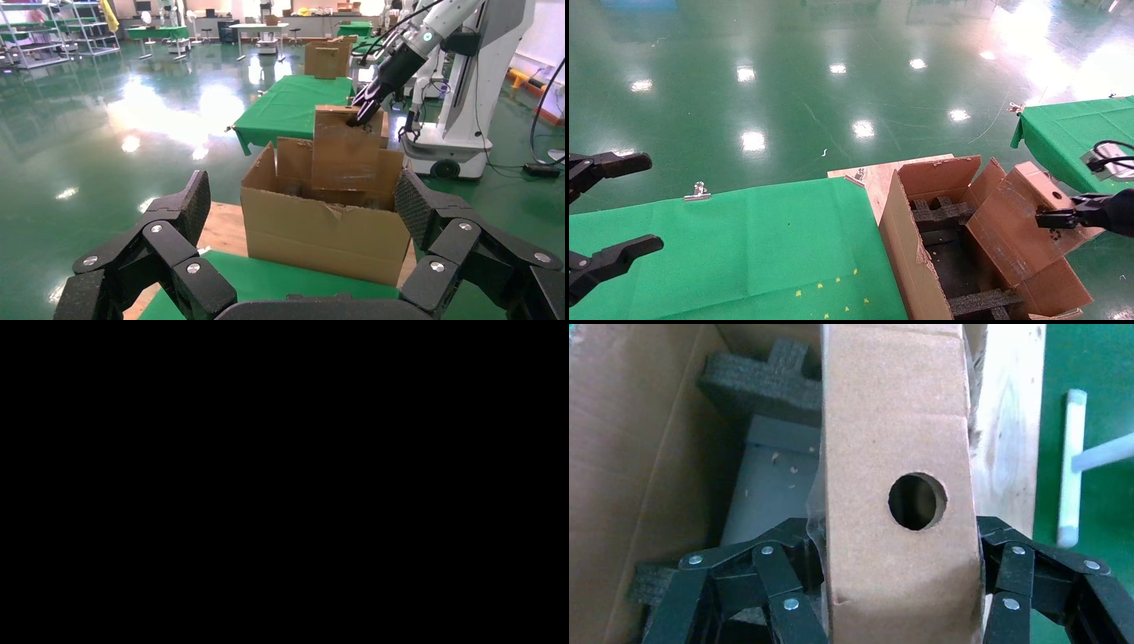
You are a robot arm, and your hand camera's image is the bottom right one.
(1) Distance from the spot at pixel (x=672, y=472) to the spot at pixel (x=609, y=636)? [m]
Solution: 0.176 metres.
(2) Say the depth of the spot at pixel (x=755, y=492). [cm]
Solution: 48.7 centimetres.
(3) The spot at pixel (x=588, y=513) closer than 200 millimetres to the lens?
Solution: No.
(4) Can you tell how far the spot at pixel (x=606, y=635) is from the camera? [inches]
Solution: 14.2 inches.
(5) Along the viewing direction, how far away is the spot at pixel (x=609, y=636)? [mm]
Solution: 362 millimetres.
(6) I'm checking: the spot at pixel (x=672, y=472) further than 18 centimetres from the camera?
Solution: Yes.
